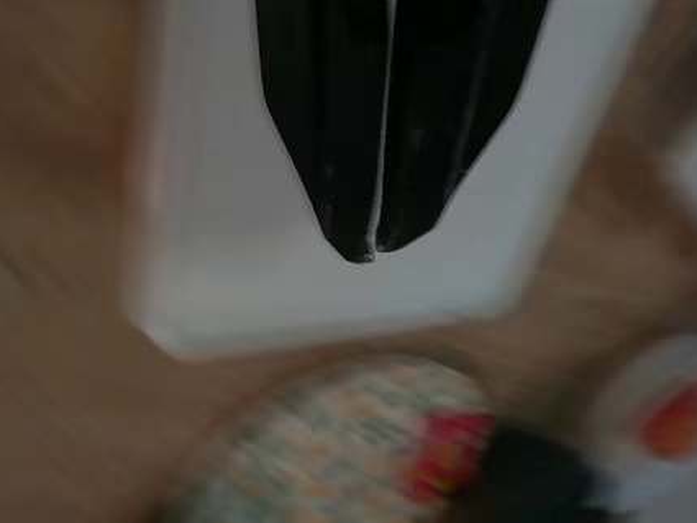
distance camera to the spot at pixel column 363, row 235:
95 mm.
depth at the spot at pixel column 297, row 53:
70 mm.
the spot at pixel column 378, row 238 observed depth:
97 mm.
